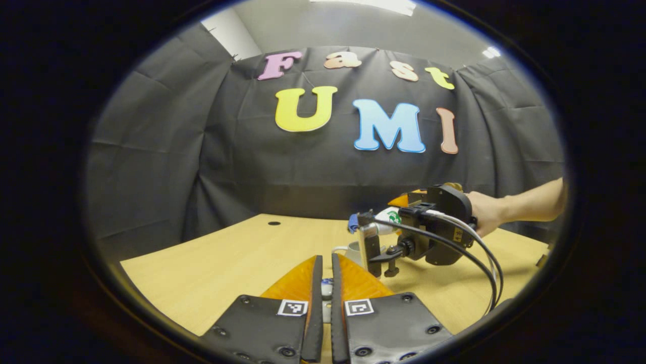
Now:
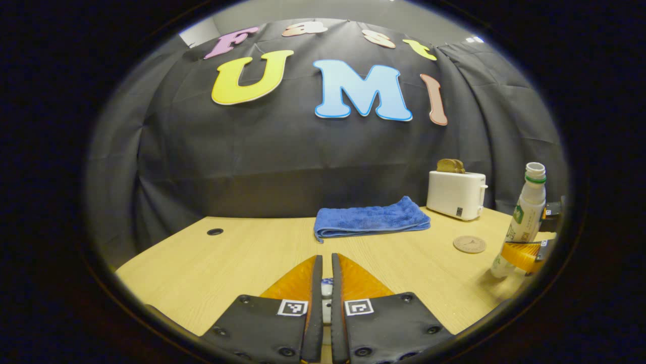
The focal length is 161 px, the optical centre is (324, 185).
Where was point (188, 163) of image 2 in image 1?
[254, 171]
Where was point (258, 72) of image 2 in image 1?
[311, 105]
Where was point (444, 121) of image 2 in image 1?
[454, 150]
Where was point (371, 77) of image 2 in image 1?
[395, 115]
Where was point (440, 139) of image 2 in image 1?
[450, 165]
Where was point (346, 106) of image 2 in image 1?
[376, 141]
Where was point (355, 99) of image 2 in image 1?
[382, 136]
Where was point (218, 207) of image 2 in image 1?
[274, 206]
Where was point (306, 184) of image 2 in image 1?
[344, 195]
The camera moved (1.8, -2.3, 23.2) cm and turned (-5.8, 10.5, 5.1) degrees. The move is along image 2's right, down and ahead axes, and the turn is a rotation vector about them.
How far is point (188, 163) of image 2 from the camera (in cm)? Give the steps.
Same point in image 1: (254, 171)
Lens distortion: too large to triangulate
Depth by eye ~ 45.3 cm
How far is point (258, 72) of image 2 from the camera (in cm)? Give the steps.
Same point in image 1: (311, 105)
Lens distortion: too large to triangulate
Depth by eye ~ 44.9 cm
